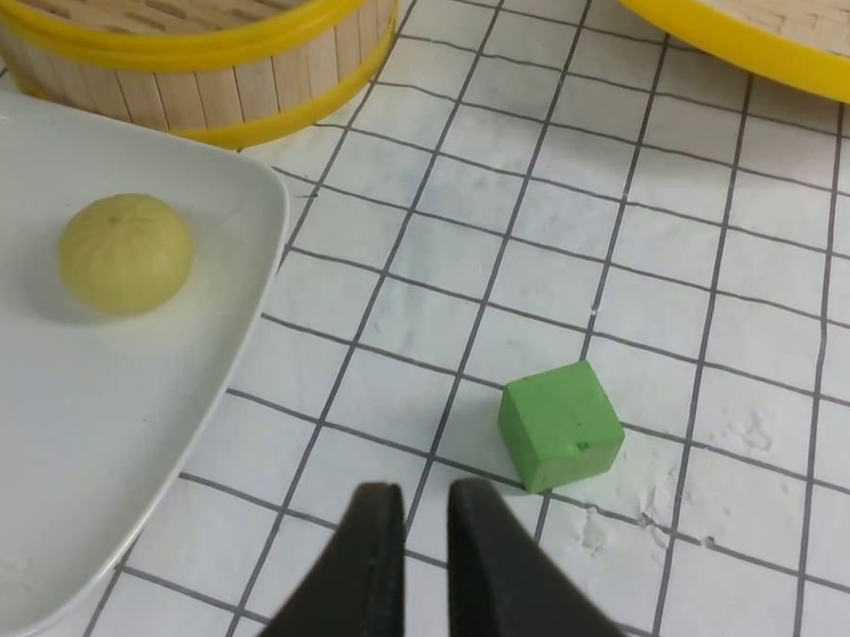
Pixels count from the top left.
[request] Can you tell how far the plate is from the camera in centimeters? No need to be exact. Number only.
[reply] 40
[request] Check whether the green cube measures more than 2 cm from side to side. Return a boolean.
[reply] True
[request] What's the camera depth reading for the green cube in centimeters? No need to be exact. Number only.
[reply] 31
